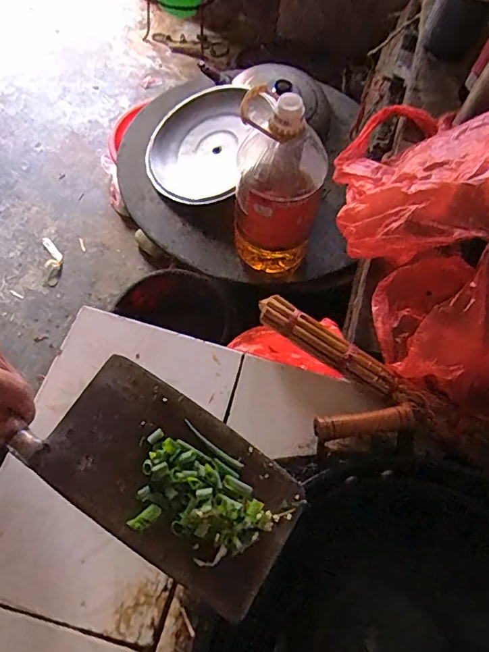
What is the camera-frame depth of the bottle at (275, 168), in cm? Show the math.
Opposite edges: (288, 92), (275, 276)
True size parallel to the image plane ≈ 34.0 cm
Apparent size = √((288 − 275)² + (276 − 92)²) = 184 px
Focal length ≈ 460 px
Depth = focal length × true size ÷ apparent size = 460 × 34.0 ÷ 184 = 85.0 cm
